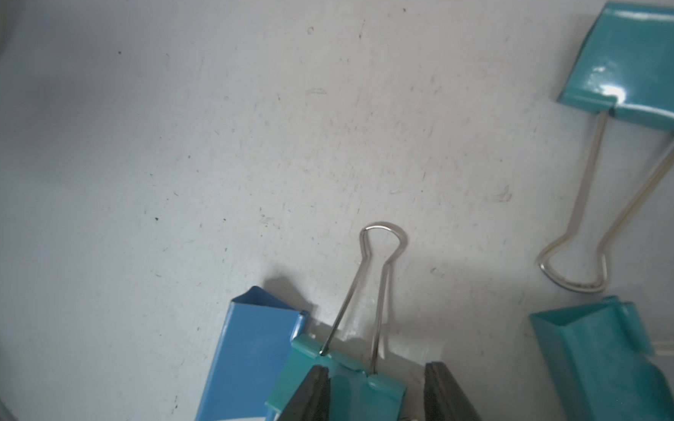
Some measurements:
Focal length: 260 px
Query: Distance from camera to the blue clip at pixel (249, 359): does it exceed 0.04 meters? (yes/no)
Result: yes
